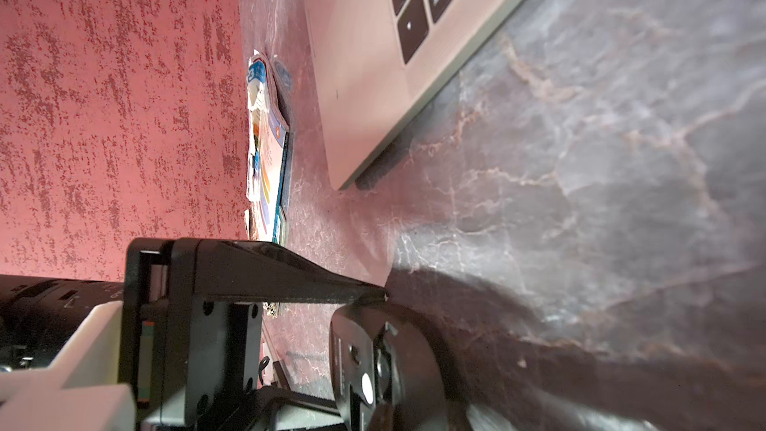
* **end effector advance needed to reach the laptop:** 8 centimetres
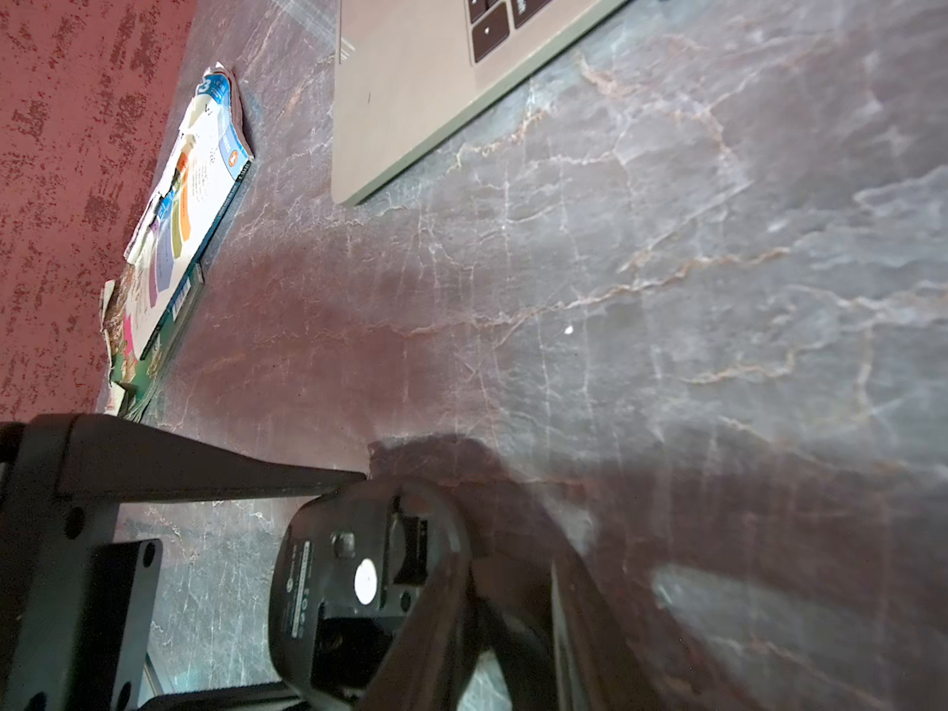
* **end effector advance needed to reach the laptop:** 14 centimetres
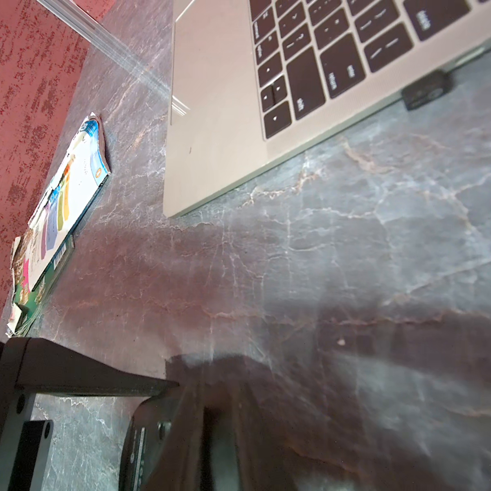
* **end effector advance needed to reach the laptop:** 12 centimetres
